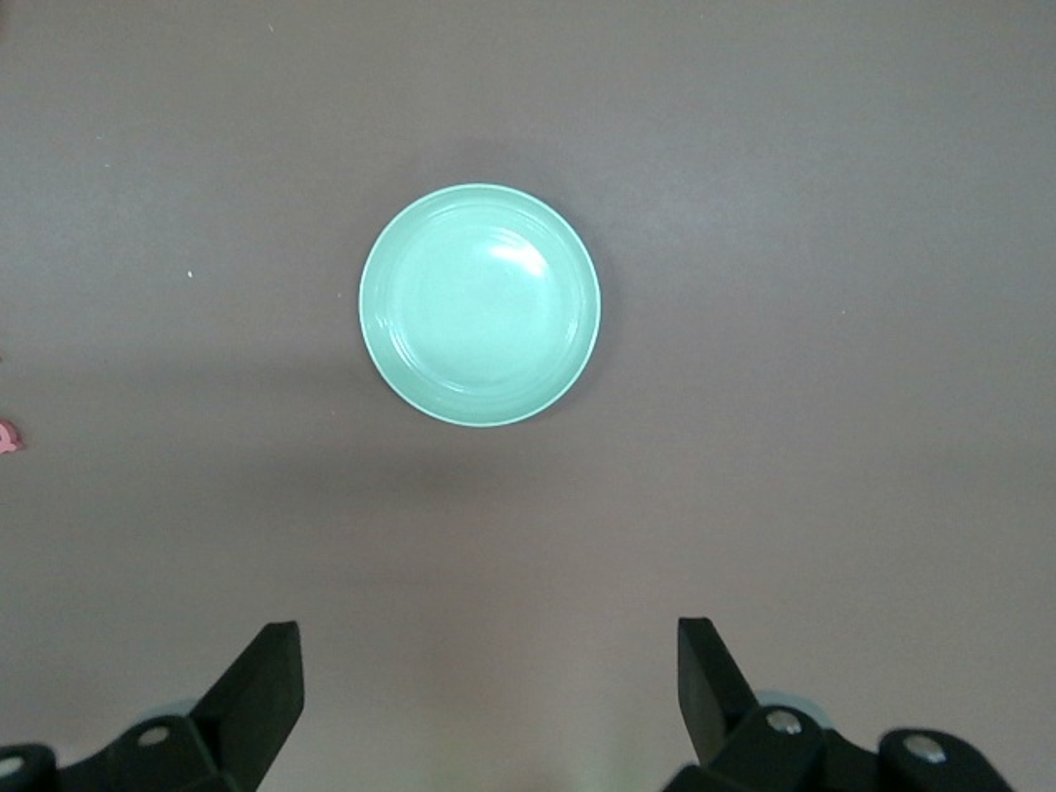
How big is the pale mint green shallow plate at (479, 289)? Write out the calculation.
True span ≈ 19.8 cm
Opposite edges: (480, 185), (480, 426)
Span in pixels = 426 - 185 = 241 px
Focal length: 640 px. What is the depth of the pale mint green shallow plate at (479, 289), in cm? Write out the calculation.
Distance = focal length × true span / span in pixels = 640 × 19.8 / 241 = 52.6 cm
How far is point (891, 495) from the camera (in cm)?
57.0
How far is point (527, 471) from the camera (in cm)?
57.4
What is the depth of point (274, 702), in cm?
13.2
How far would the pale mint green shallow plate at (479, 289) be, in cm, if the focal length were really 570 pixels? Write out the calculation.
Distance = focal length × true span / span in pixels = 570 × 19.8 / 241 = 46.8 cm
